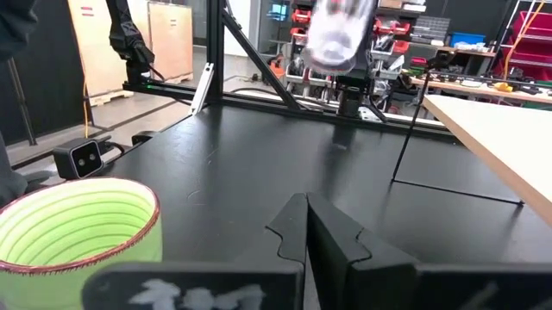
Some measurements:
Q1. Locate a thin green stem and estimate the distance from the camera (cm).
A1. Not in frame.

